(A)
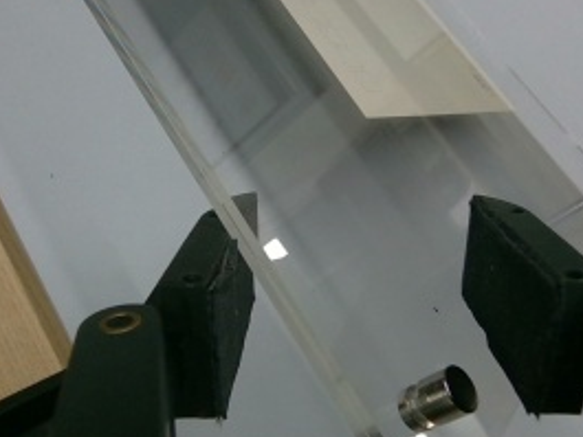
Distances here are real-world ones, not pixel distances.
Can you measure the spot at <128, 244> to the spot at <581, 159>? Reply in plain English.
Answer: approx 23.5cm
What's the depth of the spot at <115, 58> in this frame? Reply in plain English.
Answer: Around 19.3cm.
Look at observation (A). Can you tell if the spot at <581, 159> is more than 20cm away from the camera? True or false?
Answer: true
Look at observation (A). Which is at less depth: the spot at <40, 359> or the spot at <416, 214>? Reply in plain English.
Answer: The spot at <40, 359>, I think.
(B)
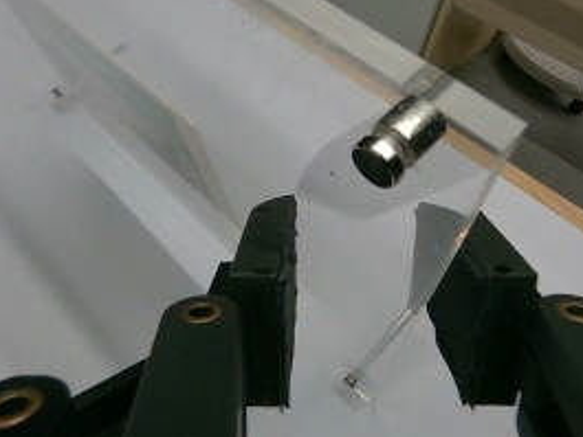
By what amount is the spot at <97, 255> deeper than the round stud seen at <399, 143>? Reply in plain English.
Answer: About 22.1cm.
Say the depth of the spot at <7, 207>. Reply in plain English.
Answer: 31.0cm.
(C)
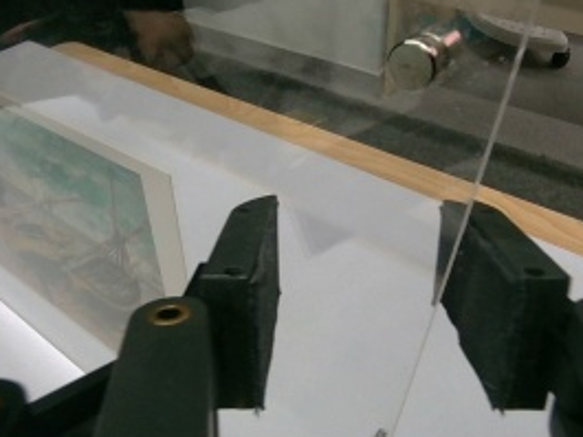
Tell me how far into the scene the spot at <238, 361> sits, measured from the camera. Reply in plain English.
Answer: The camera is 7.7cm from the spot at <238, 361>.
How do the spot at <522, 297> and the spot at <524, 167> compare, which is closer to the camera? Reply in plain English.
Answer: The spot at <522, 297> is closest.
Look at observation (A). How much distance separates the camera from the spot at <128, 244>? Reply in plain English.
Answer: Roughly 16.0cm.
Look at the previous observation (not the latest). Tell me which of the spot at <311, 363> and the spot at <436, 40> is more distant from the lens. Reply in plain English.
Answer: That would be the spot at <436, 40>.
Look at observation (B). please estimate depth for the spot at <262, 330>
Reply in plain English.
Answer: The depth is 7.7cm.
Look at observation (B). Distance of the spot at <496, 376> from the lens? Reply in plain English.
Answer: Close to 8.0cm.
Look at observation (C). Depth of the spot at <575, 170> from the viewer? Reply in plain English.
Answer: That's 121.0cm.
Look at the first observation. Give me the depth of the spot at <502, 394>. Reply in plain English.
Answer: Close to 16.3cm.
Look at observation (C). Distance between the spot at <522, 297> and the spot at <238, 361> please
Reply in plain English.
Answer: My estimate is 4.5cm.
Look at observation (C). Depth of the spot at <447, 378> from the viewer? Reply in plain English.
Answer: Around 26.3cm.
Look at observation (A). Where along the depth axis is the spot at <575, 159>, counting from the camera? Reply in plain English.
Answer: It's 25.0cm away.
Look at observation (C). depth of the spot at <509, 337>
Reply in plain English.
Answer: Maybe 7.2cm.
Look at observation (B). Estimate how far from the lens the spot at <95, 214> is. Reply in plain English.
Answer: It's about 31.7cm away.
